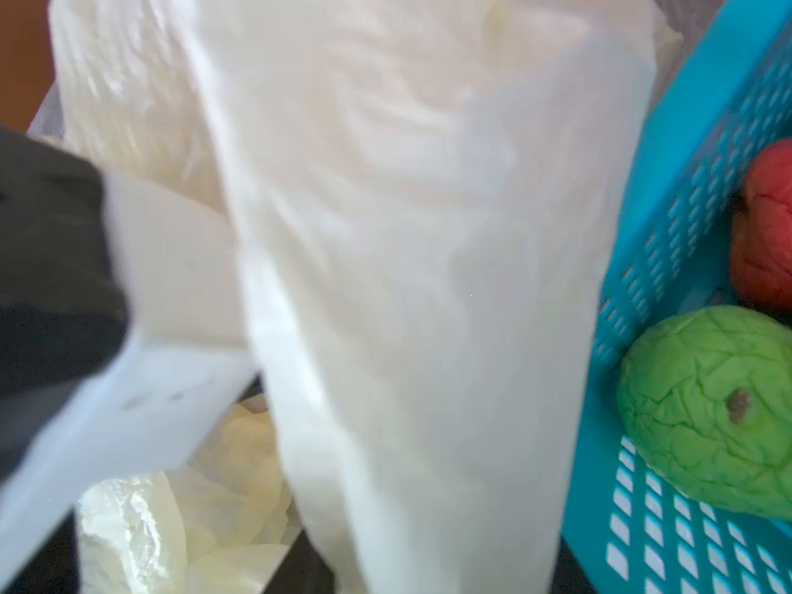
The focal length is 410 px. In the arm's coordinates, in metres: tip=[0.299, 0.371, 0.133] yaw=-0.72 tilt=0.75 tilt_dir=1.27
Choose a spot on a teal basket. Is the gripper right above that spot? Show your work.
Teal basket: pixel (692, 569)
Where the gripper would land: (488, 448)
Offset right in the picture ≈ 0.059 m
Offset up in the picture ≈ -0.025 m
Picture right, in the arm's axes = (cos(yaw), sin(yaw)) = (cos(-0.72), sin(-0.72)) = (0.752, -0.659)
Picture up, in the arm's axes = (-sin(yaw), cos(yaw)) = (0.659, 0.752)
Move = offset right × picture right + offset up × picture up = 0.059 × (0.752, -0.659) + (-0.025) × (0.659, 0.752) = (0.028, -0.058) m
New position = tip + move = (0.299, 0.371) + (0.028, -0.058) = (0.327, 0.313) m
Distance to move = √(0.028² + (-0.058)²) = 0.064 m
Lined up (within 0.02 m)? 0.064 ≥ 0.02, so no
